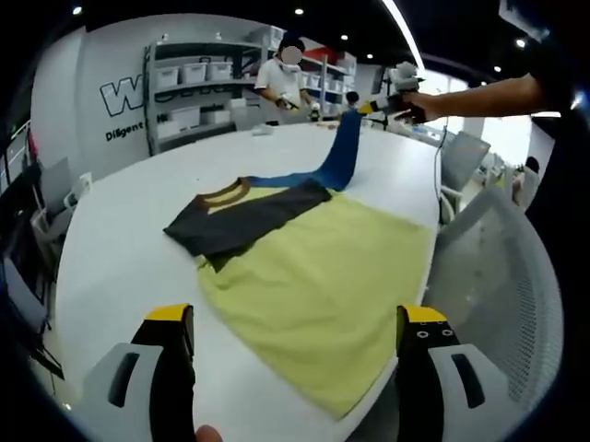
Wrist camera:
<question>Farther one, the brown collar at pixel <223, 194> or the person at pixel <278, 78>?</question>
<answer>the person</answer>
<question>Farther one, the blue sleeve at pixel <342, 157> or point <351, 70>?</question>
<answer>point <351, 70></answer>
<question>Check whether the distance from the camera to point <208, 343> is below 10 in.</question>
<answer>yes</answer>
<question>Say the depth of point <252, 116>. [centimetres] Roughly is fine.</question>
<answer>219 cm</answer>
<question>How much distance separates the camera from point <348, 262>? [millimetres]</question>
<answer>272 mm</answer>
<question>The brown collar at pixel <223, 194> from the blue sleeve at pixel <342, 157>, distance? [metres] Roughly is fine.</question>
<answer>0.31 m</answer>
